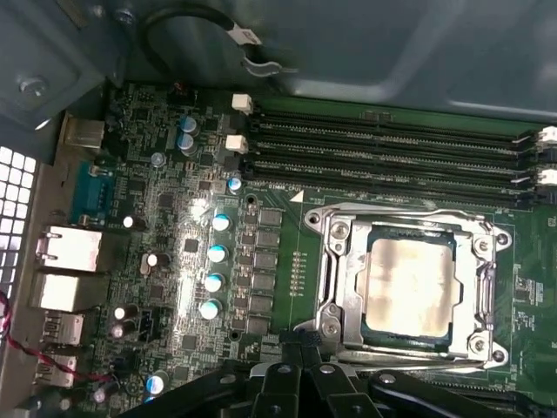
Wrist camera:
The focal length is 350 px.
From the lens, the motherboard @ (x=174, y=218) is about 17.4 cm away.
Of the spot at pixel (x=390, y=225) and the spot at pixel (x=14, y=60), nearest the camera position is the spot at pixel (x=14, y=60).
Seen from the camera, the spot at pixel (x=256, y=391) lies at a depth of 10.7 cm.
The range from the camera to the cpu @ (x=409, y=277) is 16.2 cm.
As for the spot at pixel (x=415, y=311) and the spot at pixel (x=248, y=401), the farther away is the spot at pixel (x=415, y=311).
The spot at pixel (x=210, y=117) has a depth from the camera of 18.1 cm.
